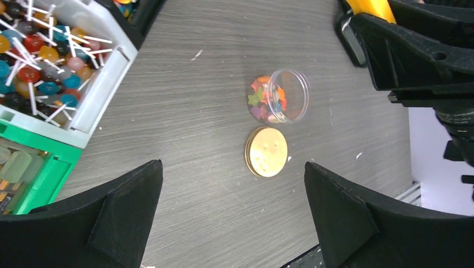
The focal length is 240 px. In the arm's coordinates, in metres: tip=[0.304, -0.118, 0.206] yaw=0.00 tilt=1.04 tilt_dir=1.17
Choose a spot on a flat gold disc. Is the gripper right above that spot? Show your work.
Flat gold disc: at (266, 151)
Where the gripper would land: (152, 155)
Offset right in the image ≈ 0.183 m
Offset up in the image ≈ 0.004 m
Image right, in the arm's axes = (cos(yaw), sin(yaw)) = (cos(0.00), sin(0.00)) = (1.000, 0.000)
Image up, in the arm's axes = (-sin(yaw), cos(yaw)) = (0.000, 1.000)
Move = offset right × image right + offset up × image up = 0.183 × (1.000, 0.000) + 0.004 × (0.000, 1.000) = (0.183, 0.004) m
Target = tip + move = (0.304, -0.118) + (0.183, 0.004) = (0.487, -0.114) m
Distance to move = √(0.183² + 0.004²) = 0.183 m
Lined up (within 0.02 m)? 0.183 ≥ 0.02, so no
